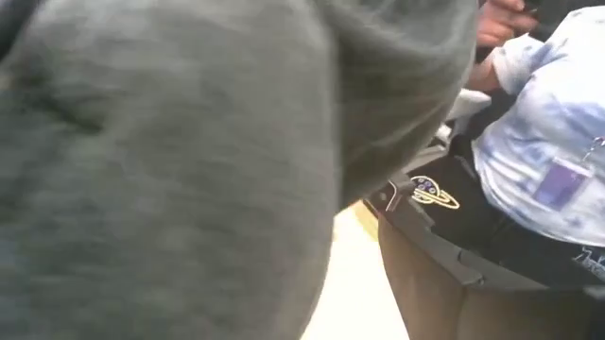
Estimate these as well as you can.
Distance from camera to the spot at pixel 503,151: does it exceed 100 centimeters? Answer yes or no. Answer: No
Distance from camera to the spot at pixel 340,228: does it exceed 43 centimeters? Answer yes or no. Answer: No
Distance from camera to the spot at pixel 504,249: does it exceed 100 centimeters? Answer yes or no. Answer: No
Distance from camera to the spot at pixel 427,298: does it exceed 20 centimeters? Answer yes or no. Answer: No
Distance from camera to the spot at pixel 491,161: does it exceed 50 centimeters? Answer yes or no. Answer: Yes
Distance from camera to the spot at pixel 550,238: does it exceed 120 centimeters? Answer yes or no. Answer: No
